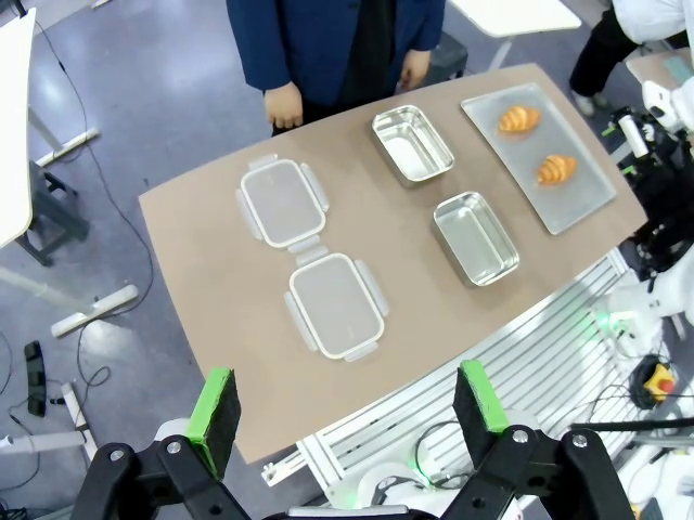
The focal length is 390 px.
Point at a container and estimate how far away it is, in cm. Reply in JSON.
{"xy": [418, 152], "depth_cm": 86.8}
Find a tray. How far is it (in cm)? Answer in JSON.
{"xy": [562, 205], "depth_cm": 86.8}
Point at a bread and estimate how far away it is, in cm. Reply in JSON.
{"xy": [518, 119], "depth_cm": 88.6}
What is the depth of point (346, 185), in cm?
82.2
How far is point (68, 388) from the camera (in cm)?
138.8
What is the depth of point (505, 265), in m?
0.78
